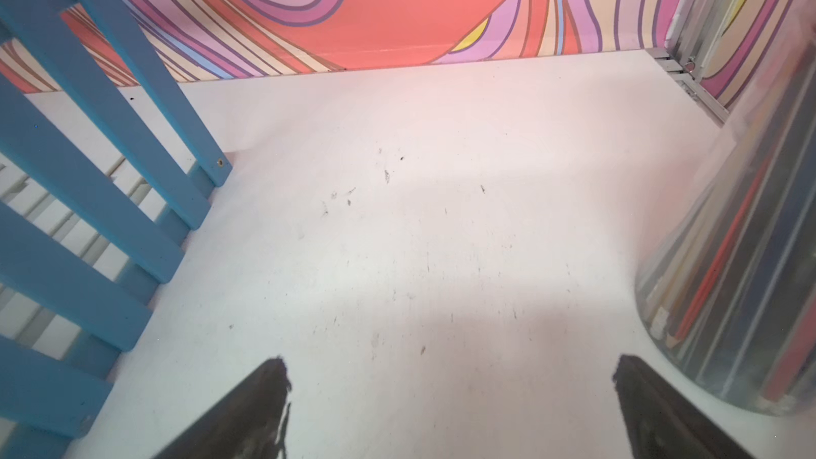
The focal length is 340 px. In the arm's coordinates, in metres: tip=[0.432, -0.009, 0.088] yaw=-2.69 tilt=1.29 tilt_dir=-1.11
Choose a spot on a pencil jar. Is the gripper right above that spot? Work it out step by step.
Pencil jar: at (801, 278)
Going straight down, the gripper lands at: (463, 448)
Error right in the image ~ 0.117 m
Error up in the image ~ 0.031 m
Image right, in the arm's axes = (cos(yaw), sin(yaw)) = (cos(-2.69), sin(-2.69)) = (-0.900, -0.436)
Image up, in the arm's axes = (-sin(yaw), cos(yaw)) = (0.436, -0.900)
Move = error right * image right + error up * image up = 0.117 * (-0.900, -0.436) + 0.031 * (0.436, -0.900) = (-0.092, -0.079) m
Goal = tip + move = (0.432, -0.009) + (-0.092, -0.079) = (0.340, -0.088) m
Distance to move = sqrt((-0.092)**2 + (-0.079)**2) = 0.121 m
Lined up (within 0.02 m)? 0.121 >= 0.02, so no
